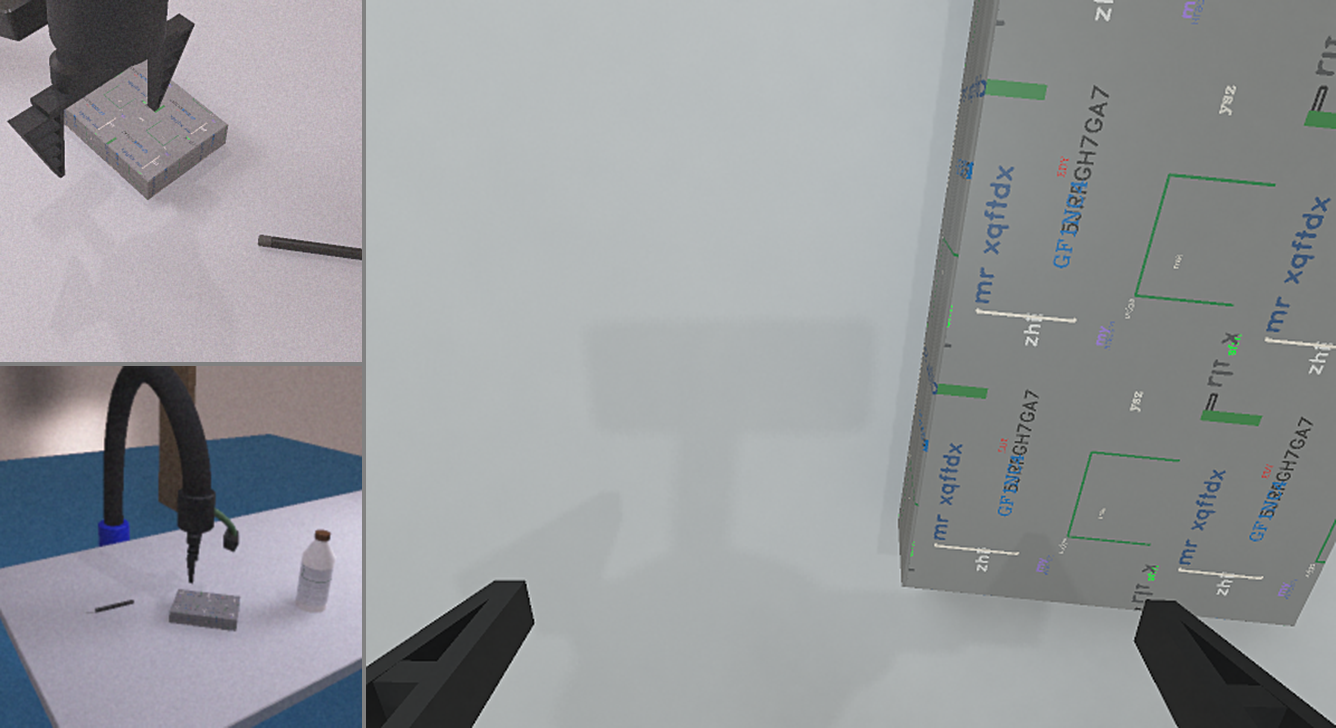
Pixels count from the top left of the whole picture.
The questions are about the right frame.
Operator: Guess how far the box is from the lens.
A) 0.11 metres B) 0.06 metres C) 0.03 metres
Robot: A)
Operator: Exercise: find the lateral displacement from the fingertips to the box.
A) right: 0.05 metres B) left: 0.05 metres
Robot: A)
